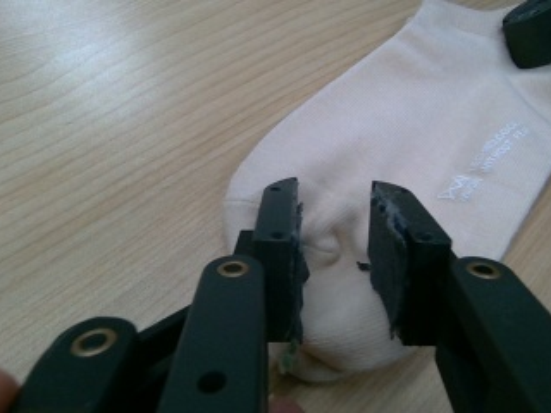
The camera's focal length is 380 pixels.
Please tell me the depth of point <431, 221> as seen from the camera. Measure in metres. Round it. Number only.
0.08

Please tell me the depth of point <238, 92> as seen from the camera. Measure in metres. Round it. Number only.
0.15

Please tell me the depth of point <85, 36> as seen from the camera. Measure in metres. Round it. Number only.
0.16

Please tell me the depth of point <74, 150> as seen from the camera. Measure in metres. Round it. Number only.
0.13

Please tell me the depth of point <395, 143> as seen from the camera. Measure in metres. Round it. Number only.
0.12

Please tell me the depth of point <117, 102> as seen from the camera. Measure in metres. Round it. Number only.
0.14

